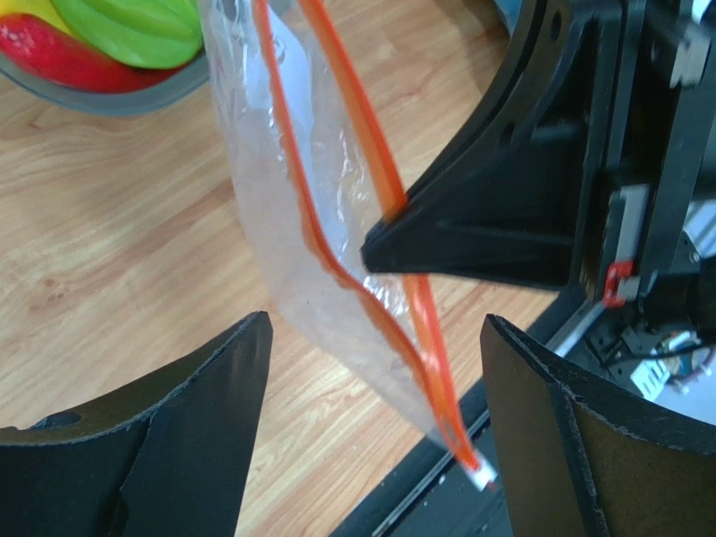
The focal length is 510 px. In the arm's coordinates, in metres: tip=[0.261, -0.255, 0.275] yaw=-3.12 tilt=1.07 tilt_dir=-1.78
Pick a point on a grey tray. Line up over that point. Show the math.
Grey tray: at (106, 102)
Spot straight below the gripper: (244, 330)
Error right in the image ≈ -0.098 m
Error up in the image ≈ 0.131 m
Image right, in the arm's axes = (cos(yaw), sin(yaw)) = (cos(-3.12), sin(-3.12)) = (-1.000, -0.022)
Image up, in the arm's axes = (-sin(yaw), cos(yaw)) = (0.022, -1.000)
Move = error right × image right + error up × image up = -0.098 × (-1.000, -0.022) + 0.131 × (0.022, -1.000) = (0.101, -0.129) m
New position = tip + move = (0.261, -0.255) + (0.101, -0.129) = (0.362, -0.384) m
Length of the move = √(0.101² + (-0.129)²) = 0.164 m
Lined up already (within 0.02 m)? 0.164 ≥ 0.02, so no
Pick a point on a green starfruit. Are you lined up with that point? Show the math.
Green starfruit: at (130, 16)
Spot straight below the gripper: (244, 330)
Error right in the image ≈ -0.088 m
Error up in the image ≈ 0.178 m
Image right, in the arm's axes = (cos(yaw), sin(yaw)) = (cos(-3.12), sin(-3.12)) = (-1.000, -0.022)
Image up, in the arm's axes = (-sin(yaw), cos(yaw)) = (0.022, -1.000)
Move = error right × image right + error up × image up = -0.088 × (-1.000, -0.022) + 0.178 × (0.022, -1.000) = (0.092, -0.176) m
New position = tip + move = (0.261, -0.255) + (0.092, -0.176) = (0.353, -0.431) m
Length of the move = √(0.092² + (-0.176)²) = 0.199 m
Lined up (within 0.02 m)? 0.199 ≥ 0.02, so no
